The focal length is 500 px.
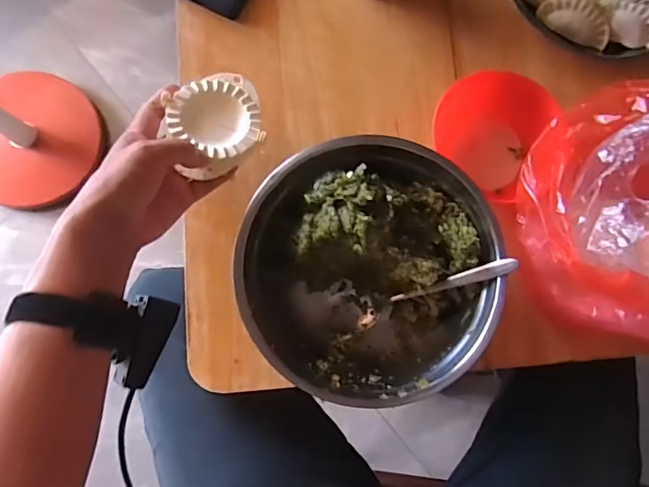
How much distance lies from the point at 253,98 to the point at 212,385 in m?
0.264

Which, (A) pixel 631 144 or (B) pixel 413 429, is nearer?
(A) pixel 631 144

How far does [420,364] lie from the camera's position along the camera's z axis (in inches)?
17.22

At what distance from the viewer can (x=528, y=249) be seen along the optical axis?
0.423 meters

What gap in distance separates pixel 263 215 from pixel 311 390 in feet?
0.502

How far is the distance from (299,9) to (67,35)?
1072 mm

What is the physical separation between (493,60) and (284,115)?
227 mm

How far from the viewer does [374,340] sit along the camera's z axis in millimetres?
464

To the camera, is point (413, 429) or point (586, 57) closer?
point (586, 57)

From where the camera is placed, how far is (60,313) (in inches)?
13.80

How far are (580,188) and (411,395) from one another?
0.217m

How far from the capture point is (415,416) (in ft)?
3.153

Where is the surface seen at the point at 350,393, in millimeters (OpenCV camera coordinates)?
(22, 123, 401)

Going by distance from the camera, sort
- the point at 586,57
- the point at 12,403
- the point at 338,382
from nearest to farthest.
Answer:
the point at 12,403 < the point at 338,382 < the point at 586,57

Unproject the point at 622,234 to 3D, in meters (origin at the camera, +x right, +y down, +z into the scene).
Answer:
(0.220, -0.006, 0.349)

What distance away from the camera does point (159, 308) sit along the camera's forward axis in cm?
39.6

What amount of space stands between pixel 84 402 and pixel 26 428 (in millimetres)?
37

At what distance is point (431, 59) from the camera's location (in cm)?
51.7

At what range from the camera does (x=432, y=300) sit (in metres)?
0.439

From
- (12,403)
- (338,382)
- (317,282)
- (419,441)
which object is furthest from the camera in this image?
(419,441)

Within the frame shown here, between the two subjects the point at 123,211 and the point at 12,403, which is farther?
the point at 123,211

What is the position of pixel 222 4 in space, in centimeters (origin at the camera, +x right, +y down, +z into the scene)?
(-10.0, -23.7, 52.1)

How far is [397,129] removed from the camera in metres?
0.503
